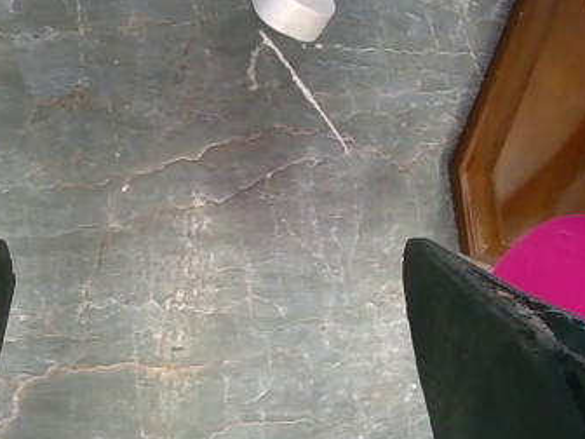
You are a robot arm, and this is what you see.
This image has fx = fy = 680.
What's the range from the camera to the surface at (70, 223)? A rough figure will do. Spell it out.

Two hundred sixty-nine millimetres.

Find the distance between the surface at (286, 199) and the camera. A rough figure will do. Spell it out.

Three hundred five millimetres.

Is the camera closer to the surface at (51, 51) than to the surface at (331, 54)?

Yes.

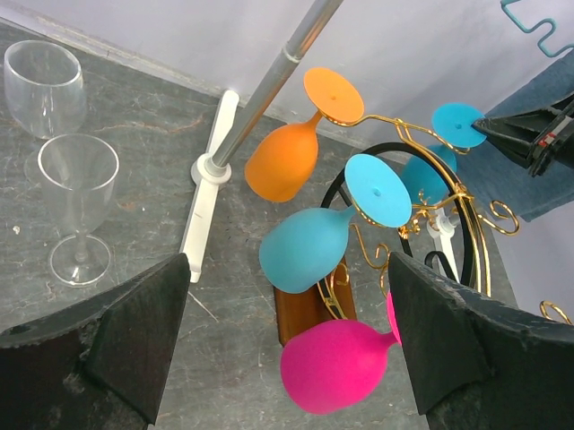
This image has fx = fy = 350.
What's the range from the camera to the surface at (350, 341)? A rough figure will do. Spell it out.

Three hundred six millimetres.

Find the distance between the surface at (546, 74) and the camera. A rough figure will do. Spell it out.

Five hundred two millimetres.

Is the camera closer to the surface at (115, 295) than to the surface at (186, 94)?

Yes.

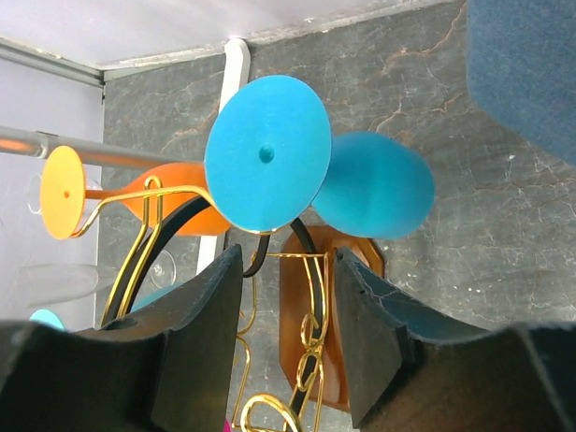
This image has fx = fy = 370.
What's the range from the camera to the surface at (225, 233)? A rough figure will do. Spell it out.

Five hundred forty-four millimetres.

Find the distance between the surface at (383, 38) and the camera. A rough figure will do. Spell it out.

Four hundred eight millimetres.

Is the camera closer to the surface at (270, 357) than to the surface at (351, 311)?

No.

